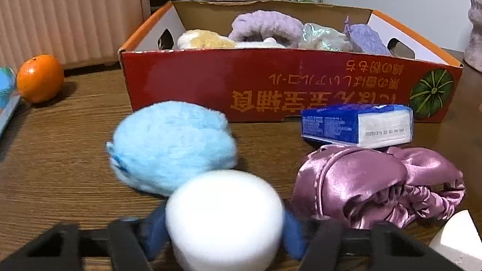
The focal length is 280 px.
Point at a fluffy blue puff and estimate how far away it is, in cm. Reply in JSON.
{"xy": [171, 146], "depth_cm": 16.4}
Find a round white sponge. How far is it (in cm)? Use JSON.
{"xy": [225, 225], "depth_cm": 11.5}
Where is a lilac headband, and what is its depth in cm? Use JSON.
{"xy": [265, 26], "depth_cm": 32.4}
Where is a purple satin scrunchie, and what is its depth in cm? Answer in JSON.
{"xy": [378, 187], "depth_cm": 12.2}
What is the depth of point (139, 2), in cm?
32.7
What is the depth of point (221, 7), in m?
0.381
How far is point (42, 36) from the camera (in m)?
0.296
